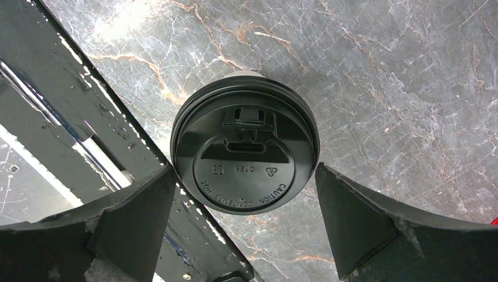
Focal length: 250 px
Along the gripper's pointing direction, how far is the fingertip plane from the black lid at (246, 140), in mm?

Around 6 mm.

